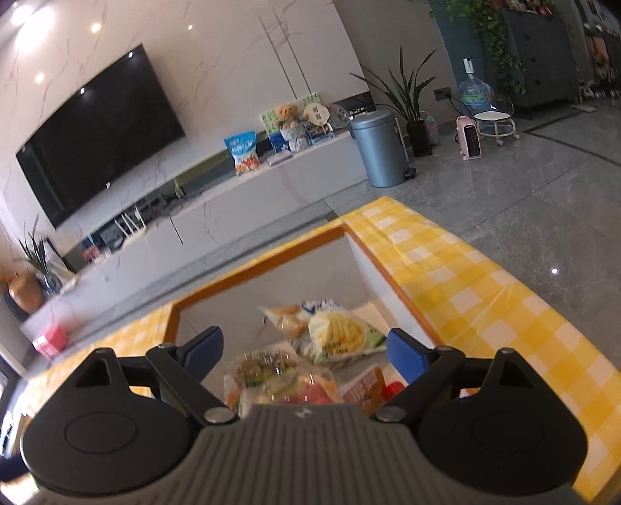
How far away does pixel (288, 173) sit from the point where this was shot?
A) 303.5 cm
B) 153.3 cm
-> B
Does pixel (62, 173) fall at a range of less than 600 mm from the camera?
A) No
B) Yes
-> A
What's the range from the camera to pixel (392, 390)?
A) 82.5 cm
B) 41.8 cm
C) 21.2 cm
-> C
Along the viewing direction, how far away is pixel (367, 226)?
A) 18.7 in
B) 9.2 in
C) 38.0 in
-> A
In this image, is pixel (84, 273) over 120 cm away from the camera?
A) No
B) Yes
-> B
